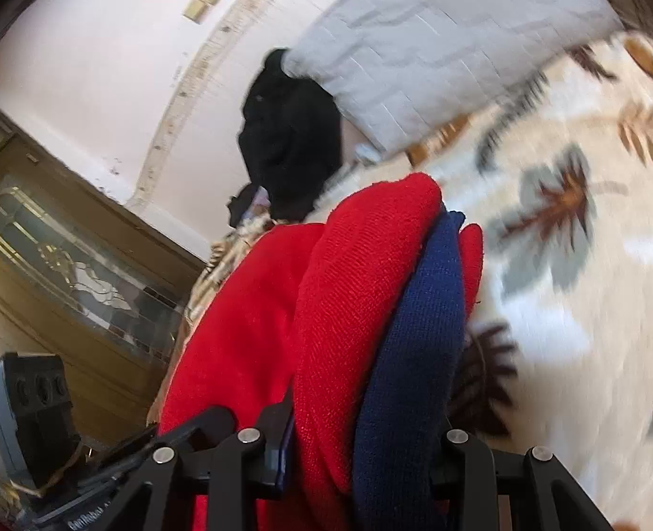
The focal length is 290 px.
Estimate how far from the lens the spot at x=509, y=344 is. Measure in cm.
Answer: 16.0 cm
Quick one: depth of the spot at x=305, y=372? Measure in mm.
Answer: 81 mm
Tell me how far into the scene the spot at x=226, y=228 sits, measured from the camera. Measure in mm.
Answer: 1353 mm
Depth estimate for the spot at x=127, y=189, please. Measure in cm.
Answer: 122.2 cm
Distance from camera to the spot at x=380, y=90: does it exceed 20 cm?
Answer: yep
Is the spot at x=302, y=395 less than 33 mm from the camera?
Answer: nope
